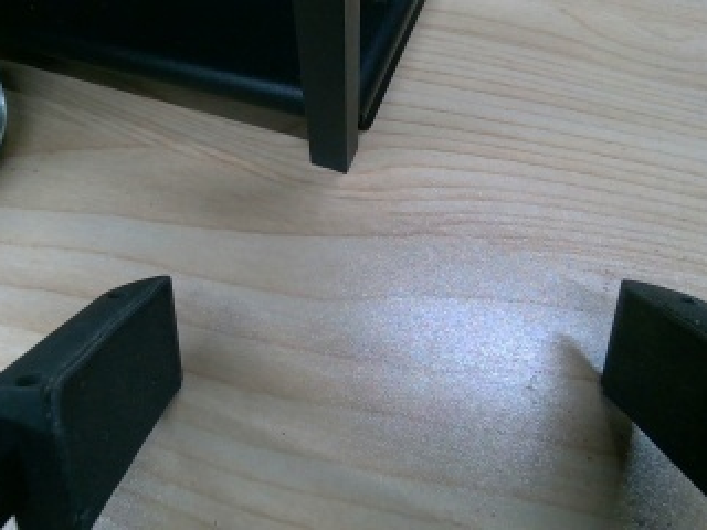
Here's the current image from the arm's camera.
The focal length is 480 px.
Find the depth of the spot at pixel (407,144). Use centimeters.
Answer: 16.5 centimeters.
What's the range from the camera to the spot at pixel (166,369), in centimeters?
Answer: 9.2 centimeters.
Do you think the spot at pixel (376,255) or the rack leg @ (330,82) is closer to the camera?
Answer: The rack leg @ (330,82).
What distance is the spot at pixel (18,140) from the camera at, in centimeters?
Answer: 16.9 centimeters.
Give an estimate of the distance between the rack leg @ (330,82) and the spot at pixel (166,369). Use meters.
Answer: 0.083 meters.
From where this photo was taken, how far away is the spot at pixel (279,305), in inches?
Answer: 5.7 inches.
